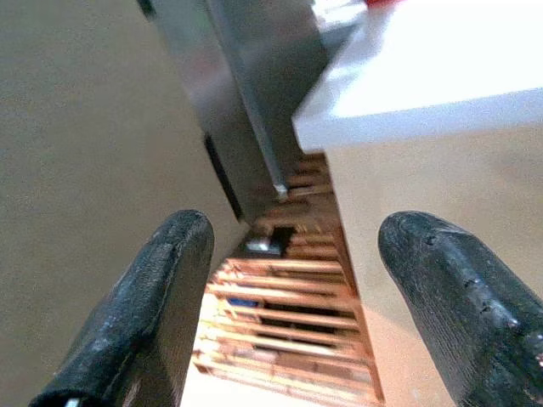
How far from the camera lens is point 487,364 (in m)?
0.060

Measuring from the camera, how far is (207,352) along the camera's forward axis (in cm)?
103.7

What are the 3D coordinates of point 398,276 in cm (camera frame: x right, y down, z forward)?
(3.4, 2.0, 9.3)

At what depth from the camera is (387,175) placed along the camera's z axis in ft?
1.186

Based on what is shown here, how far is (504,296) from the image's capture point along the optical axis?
60 mm

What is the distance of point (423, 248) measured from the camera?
0.078 m

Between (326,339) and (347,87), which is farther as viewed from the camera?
(326,339)

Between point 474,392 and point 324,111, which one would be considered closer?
point 474,392

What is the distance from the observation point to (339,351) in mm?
784

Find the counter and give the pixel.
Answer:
(441, 76)

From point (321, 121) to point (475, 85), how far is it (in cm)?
13.4

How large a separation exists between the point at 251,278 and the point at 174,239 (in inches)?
29.21

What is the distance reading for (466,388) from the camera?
66 mm

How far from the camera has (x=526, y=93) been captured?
25.6 cm

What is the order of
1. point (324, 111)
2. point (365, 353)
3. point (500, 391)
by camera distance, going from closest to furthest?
point (500, 391) → point (324, 111) → point (365, 353)

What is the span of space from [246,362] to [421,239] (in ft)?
3.385

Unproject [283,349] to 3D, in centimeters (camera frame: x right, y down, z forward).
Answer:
(3.1, 37.0, 87.4)

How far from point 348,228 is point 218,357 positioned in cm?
77.3
